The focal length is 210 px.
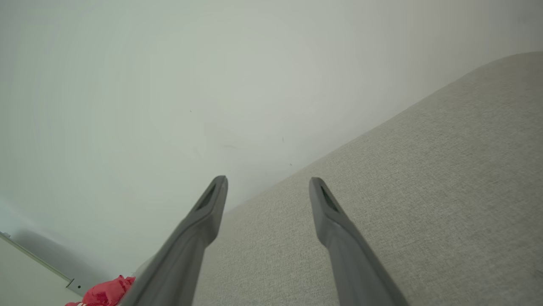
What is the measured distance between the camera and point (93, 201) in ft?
2.625

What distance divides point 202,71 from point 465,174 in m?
0.590

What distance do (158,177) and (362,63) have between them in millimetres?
744

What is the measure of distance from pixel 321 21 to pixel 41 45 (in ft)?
2.553

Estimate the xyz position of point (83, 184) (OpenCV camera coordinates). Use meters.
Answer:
(-0.698, 0.121, 0.764)

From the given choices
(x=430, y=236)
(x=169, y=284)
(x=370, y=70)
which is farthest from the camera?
(x=370, y=70)

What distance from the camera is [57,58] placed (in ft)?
1.860

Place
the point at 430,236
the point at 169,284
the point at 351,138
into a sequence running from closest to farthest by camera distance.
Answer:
the point at 169,284, the point at 430,236, the point at 351,138

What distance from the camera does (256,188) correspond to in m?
0.742

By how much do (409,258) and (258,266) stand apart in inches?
7.05

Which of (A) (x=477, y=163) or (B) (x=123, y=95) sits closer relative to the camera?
(A) (x=477, y=163)

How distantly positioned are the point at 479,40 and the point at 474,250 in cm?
65.2

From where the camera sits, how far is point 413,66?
54.8 cm

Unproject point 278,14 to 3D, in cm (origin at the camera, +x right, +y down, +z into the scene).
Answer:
(2.2, -34.0, 50.6)

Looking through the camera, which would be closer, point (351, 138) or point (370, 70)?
point (370, 70)

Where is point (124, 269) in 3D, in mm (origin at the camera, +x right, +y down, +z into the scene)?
(-696, 566, 980)

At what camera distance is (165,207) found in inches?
31.49

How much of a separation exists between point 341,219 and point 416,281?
0.141 metres

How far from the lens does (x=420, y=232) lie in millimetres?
184

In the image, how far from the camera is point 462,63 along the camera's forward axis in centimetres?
53.9

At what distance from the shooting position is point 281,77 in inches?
22.58

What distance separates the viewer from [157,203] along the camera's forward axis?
0.792 meters

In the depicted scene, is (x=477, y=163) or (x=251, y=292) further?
(x=251, y=292)
